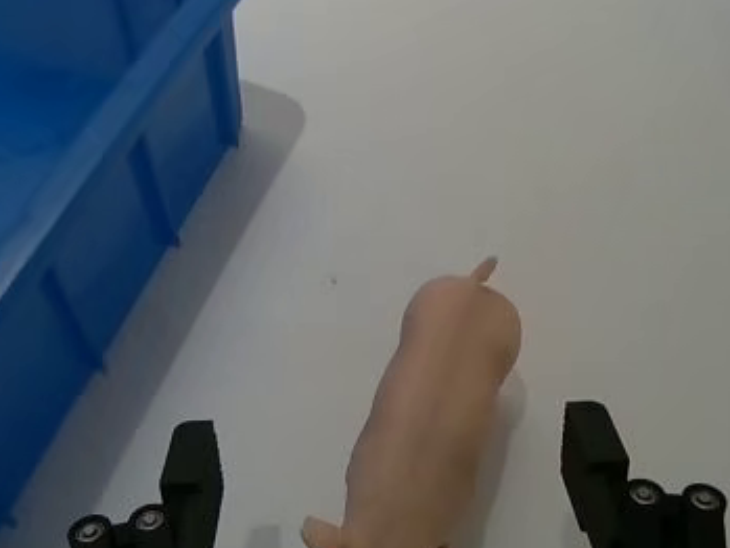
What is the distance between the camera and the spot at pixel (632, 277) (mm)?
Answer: 263
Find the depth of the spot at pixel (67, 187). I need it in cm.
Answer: 18.8
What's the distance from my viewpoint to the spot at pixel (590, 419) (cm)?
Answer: 17.0
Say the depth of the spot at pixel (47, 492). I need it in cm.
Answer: 21.7
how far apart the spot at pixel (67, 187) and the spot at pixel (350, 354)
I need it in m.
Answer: 0.096
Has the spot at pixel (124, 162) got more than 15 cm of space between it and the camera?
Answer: yes
